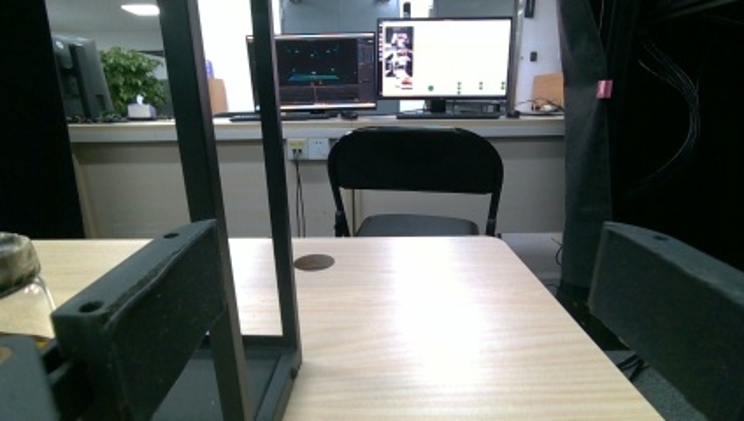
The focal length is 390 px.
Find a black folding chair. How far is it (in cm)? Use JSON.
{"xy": [414, 179], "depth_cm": 96.7}
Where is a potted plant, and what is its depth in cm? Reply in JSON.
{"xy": [132, 74], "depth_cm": 356.3}
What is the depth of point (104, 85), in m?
2.04
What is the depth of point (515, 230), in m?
1.63
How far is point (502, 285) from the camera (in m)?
0.40
